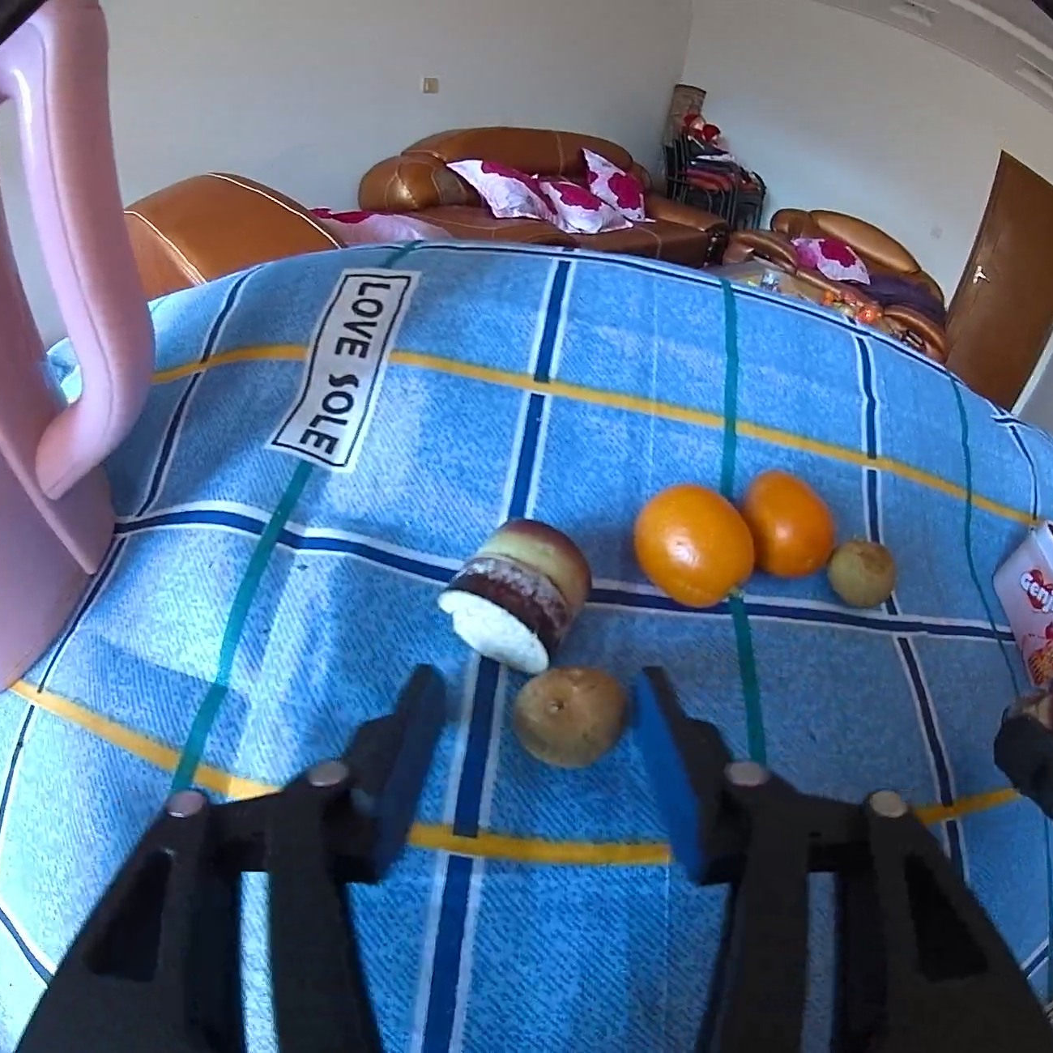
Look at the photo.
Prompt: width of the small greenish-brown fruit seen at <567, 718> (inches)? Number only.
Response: 1.0

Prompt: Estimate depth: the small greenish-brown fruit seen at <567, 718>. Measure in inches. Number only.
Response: 4.2

